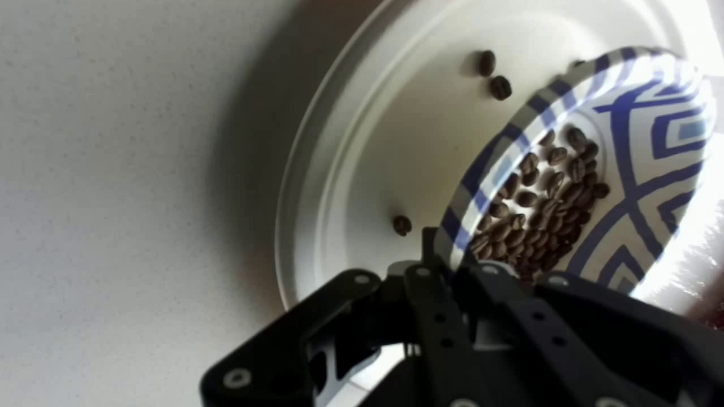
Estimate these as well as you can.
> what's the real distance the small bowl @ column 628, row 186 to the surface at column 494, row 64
roughly 3.4 in
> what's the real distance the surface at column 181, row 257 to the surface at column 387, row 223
roughly 3.3 in
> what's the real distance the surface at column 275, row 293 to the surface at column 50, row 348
roughly 3.1 in
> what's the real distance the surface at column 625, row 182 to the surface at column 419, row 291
roughly 5.3 in
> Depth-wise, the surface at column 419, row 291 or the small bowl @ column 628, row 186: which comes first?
the surface at column 419, row 291
